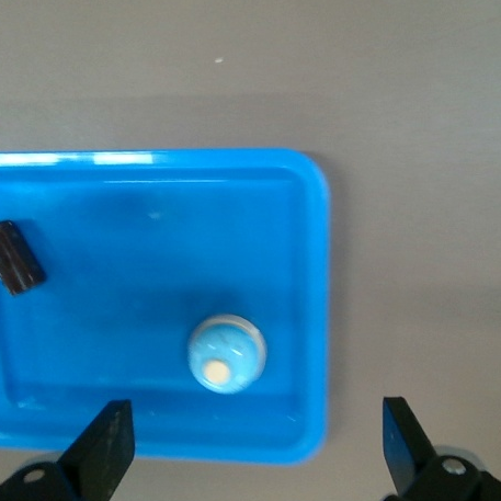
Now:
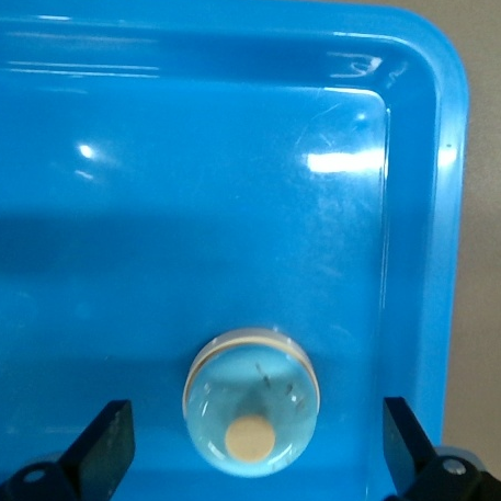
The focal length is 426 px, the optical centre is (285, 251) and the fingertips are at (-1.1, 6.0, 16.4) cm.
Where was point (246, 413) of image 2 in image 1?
[214, 358]
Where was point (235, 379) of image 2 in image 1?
[209, 342]
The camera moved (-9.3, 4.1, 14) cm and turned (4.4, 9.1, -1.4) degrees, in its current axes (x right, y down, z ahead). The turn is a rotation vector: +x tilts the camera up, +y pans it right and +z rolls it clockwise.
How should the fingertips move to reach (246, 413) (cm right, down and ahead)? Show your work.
Match in image 1: (214, 358)
Lens distortion: small
With the camera's turn undone = (214, 358) rotated by (-4.4, -9.1, 1.4) degrees = (136, 396)
Disparity in x = 136 - 246 = -110 px
Pixels from centre = 136 - 285 = -149 px
Depth = (focal length × move right - pixels from centre × move ahead) / disparity = (426 × (-9.3) - (-149) × 14) / (-110) = (-3961.8 - (-2086)) / (-110) = -1875.8 / (-110) = 17.1 cm
Right of the camera = (x - centre x) × depth / focal length = (246 - 285) × 17.1 / 426 = -1.6 cm
Down from the camera = (y - centre y) × depth / focal length = (413 - 251) × 17.1 / 426 = 6.5 cm
From the fingertips = (right, down, depth) - fingertips = (-1.6, 6.5, 17.1) - (-1.1, 6.0, 16.4) = (-0.5, 0.5, 0.7) cm
Between the fingers? maybe
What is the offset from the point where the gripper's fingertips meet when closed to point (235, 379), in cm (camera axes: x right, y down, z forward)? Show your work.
Match in image 1: (209, 342)
Lens distortion: small
With the camera's turn undone = (209, 342) rotated by (-4.4, -9.1, 1.4) degrees = (131, 379)
Disparity in x = 131 - 235 = -104 px
Pixels from centre = 131 - 285 = -154 px
Depth = (focal length × move right - pixels from centre × move ahead) / disparity = (426 × (-9.3) - (-154) × 14) / (-104) = (-3961.8 - (-2156)) / (-104) = -1805.8 / (-104) = 17.4 cm
Right of the camera = (x - centre x) × depth / focal length = (235 - 285) × 17.4 / 426 = -2.0 cm
Down from the camera = (y - centre y) × depth / focal length = (379 - 251) × 17.4 / 426 = 5.2 cm
From the fingertips = (right, down, depth) - fingertips = (-2.0, 5.2, 17.4) - (-1.1, 6.0, 16.4) = (-0.9, -0.8, 1.0) cm
Between the fingers? maybe
